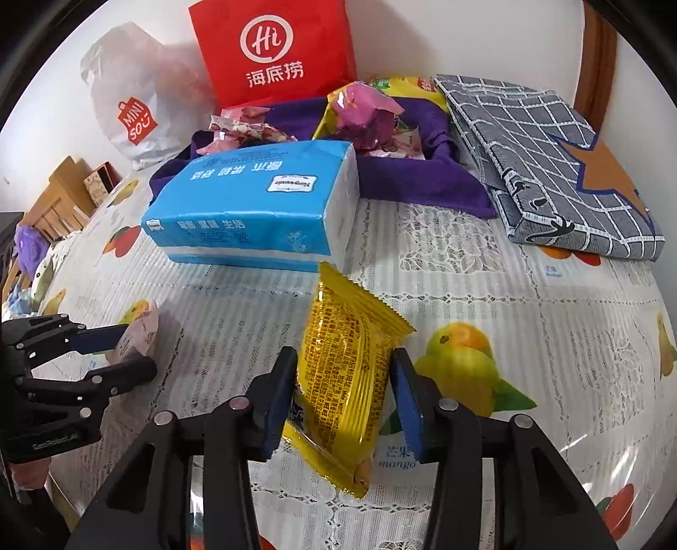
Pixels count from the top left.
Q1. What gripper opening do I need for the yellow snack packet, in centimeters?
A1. 3.5 cm

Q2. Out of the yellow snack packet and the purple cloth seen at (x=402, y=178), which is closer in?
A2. the yellow snack packet

